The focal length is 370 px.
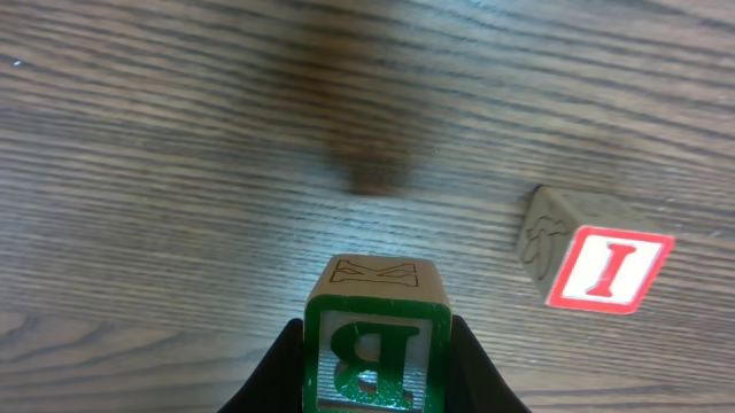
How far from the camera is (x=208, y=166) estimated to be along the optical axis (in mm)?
130

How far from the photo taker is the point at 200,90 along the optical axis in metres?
0.119

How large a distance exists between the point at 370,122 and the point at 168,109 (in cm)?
6.6

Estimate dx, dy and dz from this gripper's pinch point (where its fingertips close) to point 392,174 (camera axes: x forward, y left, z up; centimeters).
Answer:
(3.6, -0.9, 4.5)

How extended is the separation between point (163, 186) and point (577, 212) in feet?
0.456

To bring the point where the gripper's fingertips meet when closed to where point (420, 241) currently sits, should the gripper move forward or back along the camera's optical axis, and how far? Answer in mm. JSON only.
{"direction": "forward", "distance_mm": 47}

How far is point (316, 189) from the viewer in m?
0.133

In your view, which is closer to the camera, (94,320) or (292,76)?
(292,76)

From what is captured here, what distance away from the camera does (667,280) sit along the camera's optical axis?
15.0 cm

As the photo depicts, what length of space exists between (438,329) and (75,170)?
0.443 ft

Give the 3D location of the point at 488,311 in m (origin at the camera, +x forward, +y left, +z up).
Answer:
(0.157, -0.050, -0.044)

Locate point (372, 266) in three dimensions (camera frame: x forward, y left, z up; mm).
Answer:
(96, -1, -15)

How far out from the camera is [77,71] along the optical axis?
0.382ft

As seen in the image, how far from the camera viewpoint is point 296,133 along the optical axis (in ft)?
0.409

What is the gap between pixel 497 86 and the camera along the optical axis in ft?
0.387

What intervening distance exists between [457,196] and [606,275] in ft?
0.172

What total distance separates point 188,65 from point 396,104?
6.6 centimetres

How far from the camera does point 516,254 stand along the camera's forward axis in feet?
0.472

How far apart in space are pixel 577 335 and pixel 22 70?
0.228 metres

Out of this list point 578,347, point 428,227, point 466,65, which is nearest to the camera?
point 466,65

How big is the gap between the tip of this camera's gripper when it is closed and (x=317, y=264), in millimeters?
56

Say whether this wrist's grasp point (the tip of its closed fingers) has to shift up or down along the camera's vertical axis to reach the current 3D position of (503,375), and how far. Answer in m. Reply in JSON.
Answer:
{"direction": "down", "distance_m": 0.045}

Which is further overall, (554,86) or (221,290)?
(221,290)

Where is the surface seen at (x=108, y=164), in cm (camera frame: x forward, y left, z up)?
(13.0, 9.1, 1.5)

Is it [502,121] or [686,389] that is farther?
[686,389]

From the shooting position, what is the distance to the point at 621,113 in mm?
121

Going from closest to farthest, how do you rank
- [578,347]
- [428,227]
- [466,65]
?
1. [466,65]
2. [428,227]
3. [578,347]
